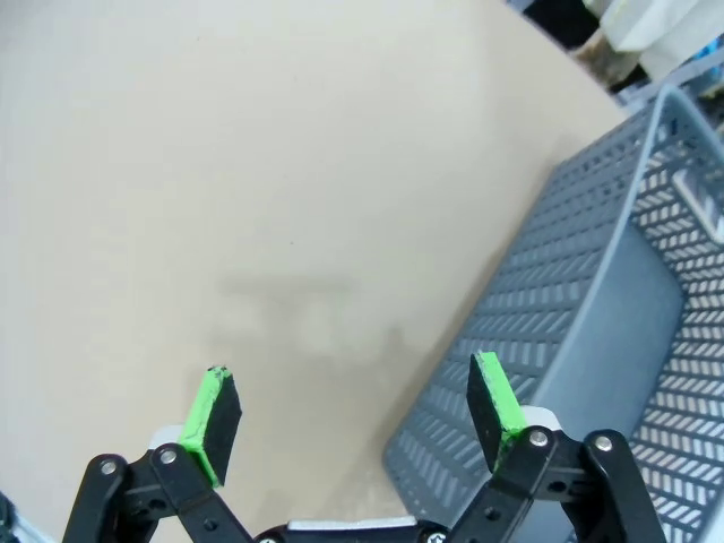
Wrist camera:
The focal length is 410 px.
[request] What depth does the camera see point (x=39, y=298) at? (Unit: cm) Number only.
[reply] 22
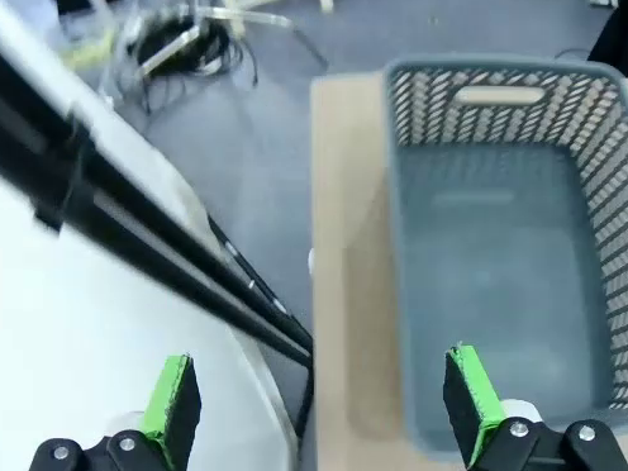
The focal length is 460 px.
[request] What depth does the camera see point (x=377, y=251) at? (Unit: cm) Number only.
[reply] 43
